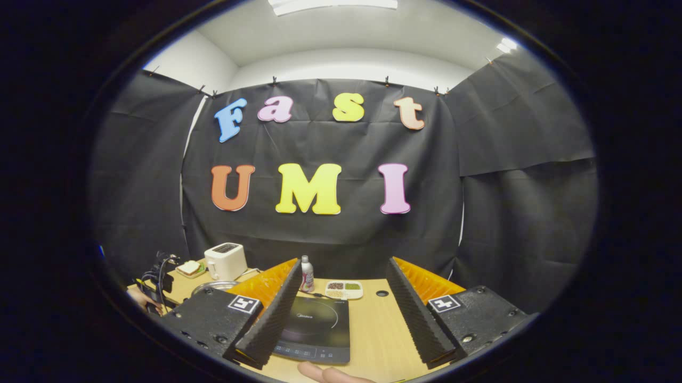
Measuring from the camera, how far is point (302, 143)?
0.967m

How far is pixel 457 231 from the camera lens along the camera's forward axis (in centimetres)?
85.3

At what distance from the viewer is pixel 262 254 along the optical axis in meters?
0.885

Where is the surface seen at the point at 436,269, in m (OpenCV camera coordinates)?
(0.584, 0.524, 0.852)

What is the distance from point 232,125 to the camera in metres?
0.937

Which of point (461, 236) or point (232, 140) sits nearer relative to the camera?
point (461, 236)

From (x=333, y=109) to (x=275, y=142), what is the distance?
44.7 cm

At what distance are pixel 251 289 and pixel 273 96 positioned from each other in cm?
134.5

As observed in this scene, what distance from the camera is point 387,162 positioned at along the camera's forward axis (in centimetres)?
94.5

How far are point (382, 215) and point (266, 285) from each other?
2.822 feet

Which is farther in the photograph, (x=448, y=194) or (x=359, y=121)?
(x=359, y=121)

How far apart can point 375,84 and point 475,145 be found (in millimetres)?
848

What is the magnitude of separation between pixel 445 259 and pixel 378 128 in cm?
101.2

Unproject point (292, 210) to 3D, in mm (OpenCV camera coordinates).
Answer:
(-278, 98, 928)

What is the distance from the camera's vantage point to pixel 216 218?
0.867 meters

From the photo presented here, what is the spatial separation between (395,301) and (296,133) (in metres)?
1.126

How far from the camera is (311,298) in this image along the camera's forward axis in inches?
20.55

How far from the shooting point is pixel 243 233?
0.882 m

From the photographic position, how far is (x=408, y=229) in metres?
0.897

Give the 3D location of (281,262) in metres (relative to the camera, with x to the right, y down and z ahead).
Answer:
(-0.351, 0.443, 0.885)
